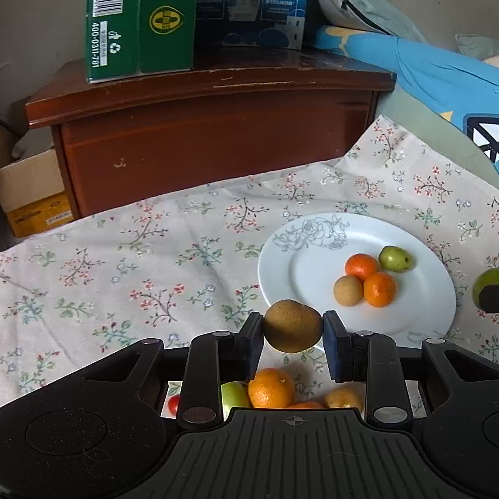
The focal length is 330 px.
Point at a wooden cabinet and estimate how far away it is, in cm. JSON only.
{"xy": [216, 130], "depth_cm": 37.3}
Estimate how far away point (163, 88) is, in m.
0.293
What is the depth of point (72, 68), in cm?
38.4
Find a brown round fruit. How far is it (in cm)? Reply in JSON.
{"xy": [291, 325], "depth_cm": 14.5}
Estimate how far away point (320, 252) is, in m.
0.355
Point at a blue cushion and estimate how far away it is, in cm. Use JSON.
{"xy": [492, 113], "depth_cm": 33.2}
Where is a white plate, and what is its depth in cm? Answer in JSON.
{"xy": [295, 270], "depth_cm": 32.7}
